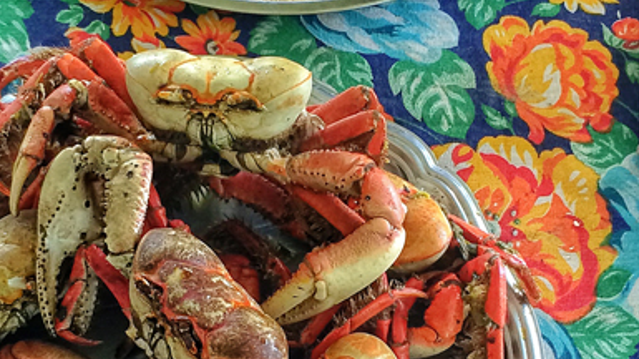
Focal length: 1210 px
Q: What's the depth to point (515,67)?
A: Roughly 24.3 inches
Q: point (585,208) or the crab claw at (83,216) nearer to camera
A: The crab claw at (83,216)
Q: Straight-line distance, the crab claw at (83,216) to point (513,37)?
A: Roughly 10.7 inches
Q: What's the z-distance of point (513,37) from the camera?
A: Roughly 24.5 inches
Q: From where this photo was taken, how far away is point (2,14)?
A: Roughly 23.9 inches
